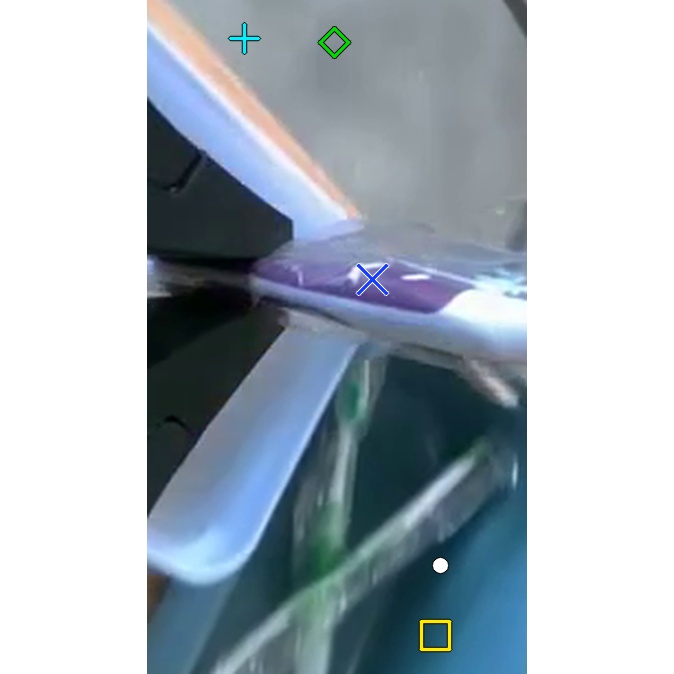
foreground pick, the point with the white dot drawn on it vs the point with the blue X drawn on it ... point with the blue X drawn on it
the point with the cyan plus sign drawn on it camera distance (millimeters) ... 1260
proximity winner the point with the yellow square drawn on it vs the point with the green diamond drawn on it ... point with the yellow square drawn on it
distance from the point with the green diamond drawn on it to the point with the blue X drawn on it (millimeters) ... 1437
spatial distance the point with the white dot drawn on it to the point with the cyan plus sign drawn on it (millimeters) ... 1136
